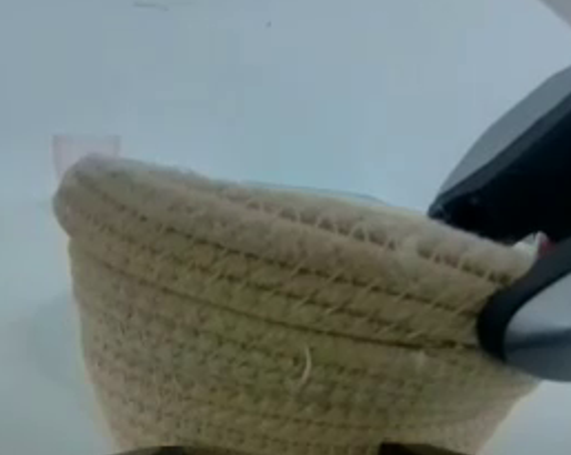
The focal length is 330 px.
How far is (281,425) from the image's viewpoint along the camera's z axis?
0.071 m

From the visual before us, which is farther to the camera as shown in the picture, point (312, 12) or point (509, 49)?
point (509, 49)

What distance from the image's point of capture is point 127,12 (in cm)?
41.2

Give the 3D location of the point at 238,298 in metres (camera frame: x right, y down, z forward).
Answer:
(-0.009, 0.014, 0.065)

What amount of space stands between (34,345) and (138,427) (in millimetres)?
119

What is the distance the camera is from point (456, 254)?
69 millimetres

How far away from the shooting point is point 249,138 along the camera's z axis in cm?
52.5

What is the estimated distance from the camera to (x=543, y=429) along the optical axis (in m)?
0.140

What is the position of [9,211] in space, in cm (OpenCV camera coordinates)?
(-34.2, -3.0, 35.1)

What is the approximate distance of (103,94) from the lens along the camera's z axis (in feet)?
1.433

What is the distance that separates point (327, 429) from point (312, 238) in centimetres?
4.8

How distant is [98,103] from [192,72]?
0.460 feet

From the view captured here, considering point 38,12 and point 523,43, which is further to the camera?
point 523,43

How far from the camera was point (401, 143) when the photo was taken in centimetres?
60.7

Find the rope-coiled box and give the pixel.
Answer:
(281, 342)

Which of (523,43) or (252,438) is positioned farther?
(523,43)

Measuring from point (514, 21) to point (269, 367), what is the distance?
34.11 inches

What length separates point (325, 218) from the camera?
63 millimetres
